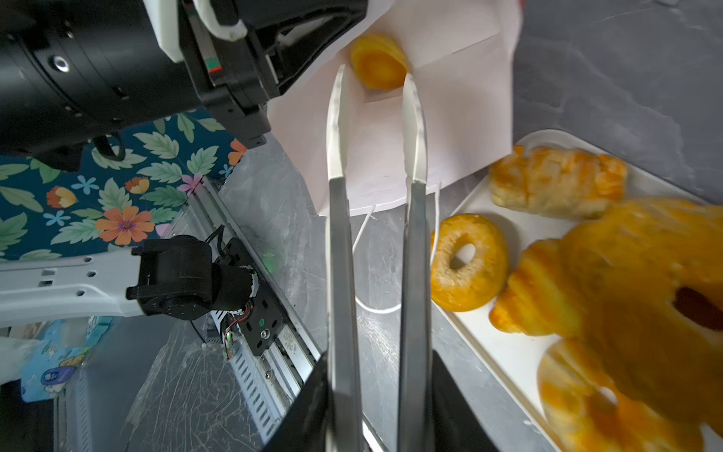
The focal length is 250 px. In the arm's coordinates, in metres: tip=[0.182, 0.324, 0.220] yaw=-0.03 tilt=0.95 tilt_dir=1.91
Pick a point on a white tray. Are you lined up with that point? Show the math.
White tray: at (510, 353)
Spot straight below the gripper: (375, 363)
Error right in the picture ~ 0.042 m
Error up in the picture ~ -0.010 m, ignoring height (the point only appears above the landing spot because of the viewpoint)
Picture right, in the arm's axes = (cos(yaw), sin(yaw)) = (cos(-0.03), sin(-0.03)) = (1.000, -0.030)
Picture up, in the arm's axes = (-sin(yaw), cos(yaw)) = (0.030, 1.000)
Move = error right * picture right + error up * picture up = 0.042 * (1.000, -0.030) + (-0.010) * (0.030, 1.000) = (0.042, -0.011) m
Goal = tip + move = (0.182, 0.324) + (0.042, -0.011) = (0.224, 0.313) m
Length of the move = sqrt(0.042**2 + (-0.011)**2) = 0.043 m
Lined up (within 0.02 m)? 0.043 >= 0.02, so no
